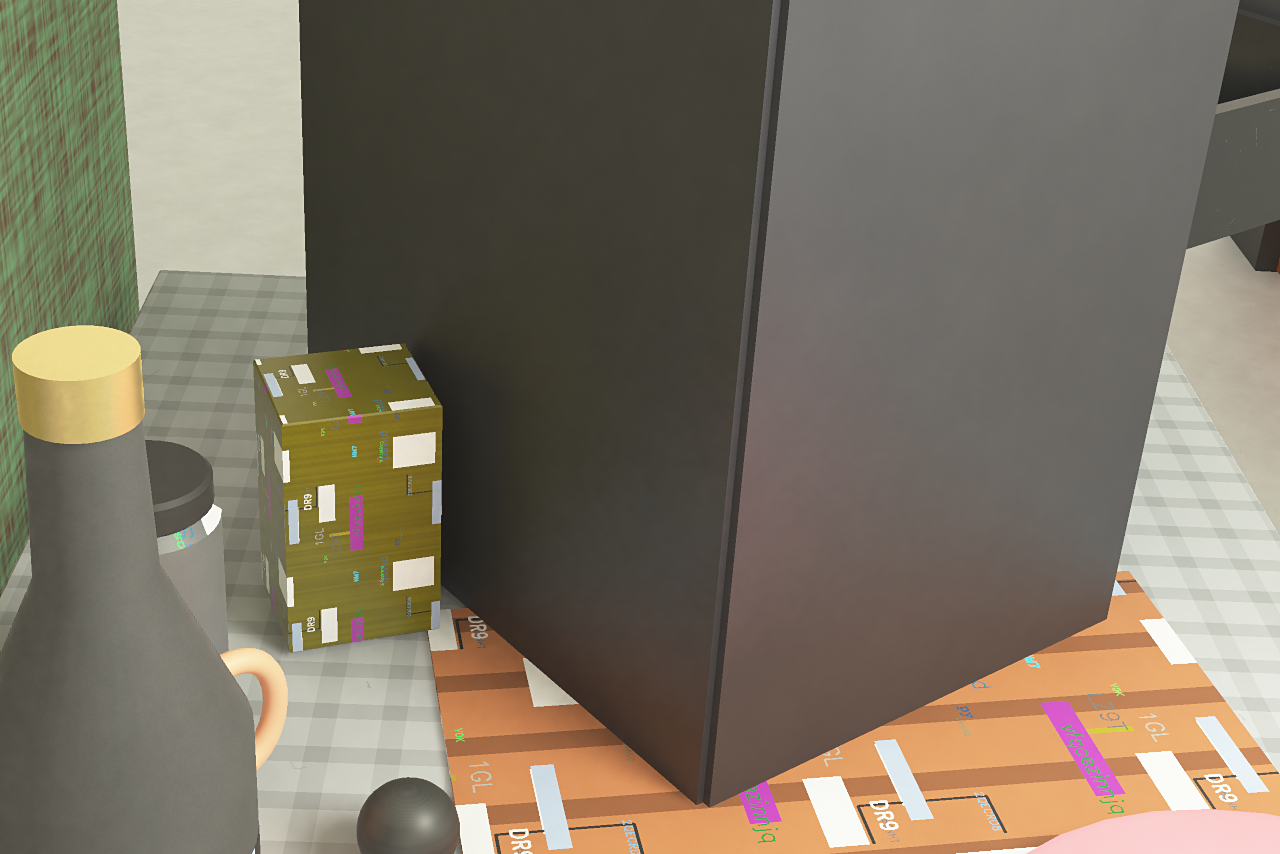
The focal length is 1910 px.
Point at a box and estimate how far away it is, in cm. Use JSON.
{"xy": [349, 494], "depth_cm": 83.2}
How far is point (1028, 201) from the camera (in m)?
0.75
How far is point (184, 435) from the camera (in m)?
1.03
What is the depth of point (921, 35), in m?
0.67
